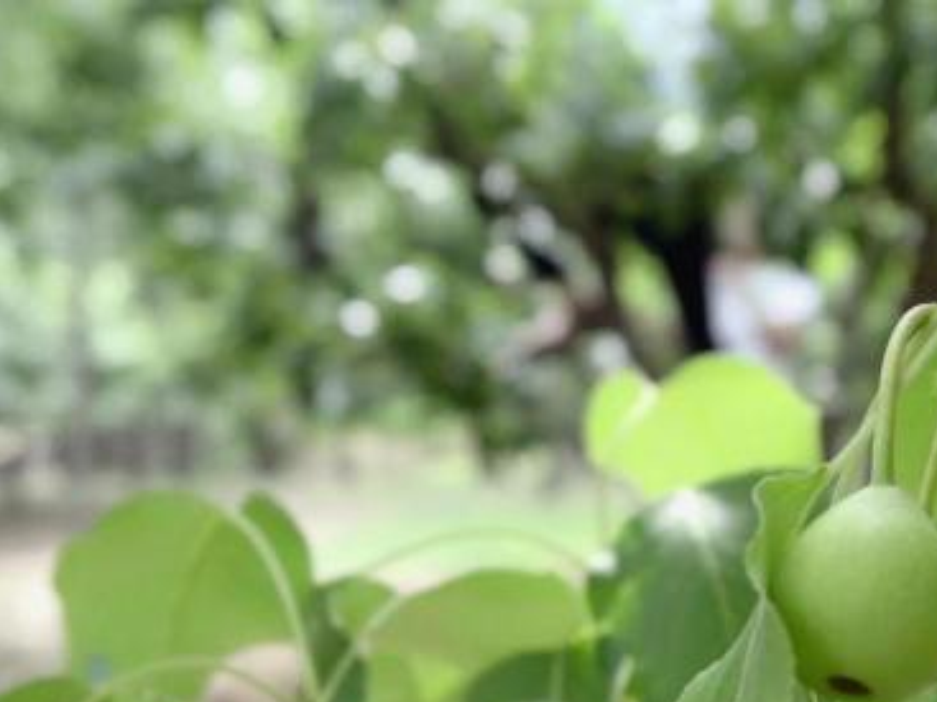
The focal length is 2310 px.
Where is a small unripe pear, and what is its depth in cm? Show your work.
Position in the image: (874, 598)
Opposite edges: (871, 698), (874, 486)
Apparent size = sqrt((874 - 871)**2 + (698 - 486)**2) = 212 px
Real size ~ 2.2 cm
Distance = focal length * real size / apparent size = 2310 * 2.2 / 212 = 24.0 cm
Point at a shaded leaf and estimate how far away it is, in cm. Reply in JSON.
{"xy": [164, 608], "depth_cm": 41.6}
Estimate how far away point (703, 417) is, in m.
0.419
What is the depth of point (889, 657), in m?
0.238
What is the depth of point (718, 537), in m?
0.359
